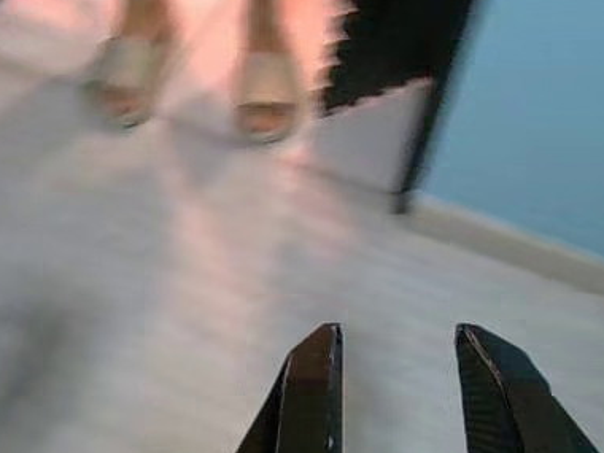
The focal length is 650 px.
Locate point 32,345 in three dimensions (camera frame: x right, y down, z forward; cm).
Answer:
(-35.0, 15.7, 86.3)

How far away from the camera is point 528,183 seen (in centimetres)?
79.8

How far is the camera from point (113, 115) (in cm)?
102.7

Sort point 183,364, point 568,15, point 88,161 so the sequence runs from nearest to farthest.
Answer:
point 568,15 < point 183,364 < point 88,161

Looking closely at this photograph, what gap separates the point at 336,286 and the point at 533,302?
27.9cm

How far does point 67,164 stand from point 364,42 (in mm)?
476

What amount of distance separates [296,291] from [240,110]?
0.306m

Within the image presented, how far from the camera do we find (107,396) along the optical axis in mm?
830

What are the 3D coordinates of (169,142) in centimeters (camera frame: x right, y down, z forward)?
(-20.4, -13.0, 103.3)

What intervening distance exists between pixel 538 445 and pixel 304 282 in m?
0.827

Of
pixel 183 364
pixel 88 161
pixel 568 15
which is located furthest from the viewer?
pixel 88 161

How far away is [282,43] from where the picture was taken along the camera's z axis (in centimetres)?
104.4

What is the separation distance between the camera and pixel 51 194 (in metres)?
0.970

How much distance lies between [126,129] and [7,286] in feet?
0.983

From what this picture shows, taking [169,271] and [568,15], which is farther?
[169,271]

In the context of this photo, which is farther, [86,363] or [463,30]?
[86,363]

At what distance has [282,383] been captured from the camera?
0.090 meters

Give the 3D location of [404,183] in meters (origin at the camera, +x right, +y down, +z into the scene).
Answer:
(0.144, -0.059, 0.901)

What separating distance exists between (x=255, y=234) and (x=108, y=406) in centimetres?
30.2

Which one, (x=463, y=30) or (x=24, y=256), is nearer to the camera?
(x=463, y=30)

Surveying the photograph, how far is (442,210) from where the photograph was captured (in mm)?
899

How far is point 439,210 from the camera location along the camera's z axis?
0.901 m

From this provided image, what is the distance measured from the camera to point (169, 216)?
954 millimetres
